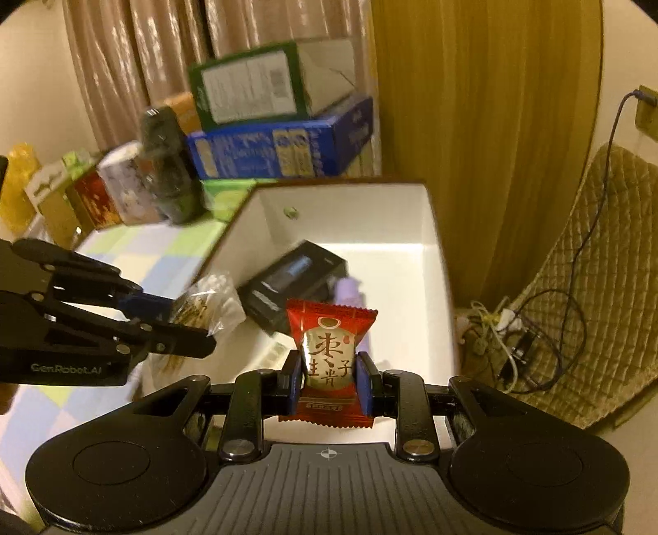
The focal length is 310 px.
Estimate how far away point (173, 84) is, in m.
1.224
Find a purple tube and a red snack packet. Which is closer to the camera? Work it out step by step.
Purple tube: pixel (346, 290), depth ≈ 38.1 cm
Red snack packet: pixel (327, 333), depth ≈ 14.4 cm
Depths: 14.4 < 38.1
Closer: red snack packet
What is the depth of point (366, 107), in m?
0.503
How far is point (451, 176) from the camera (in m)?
0.616
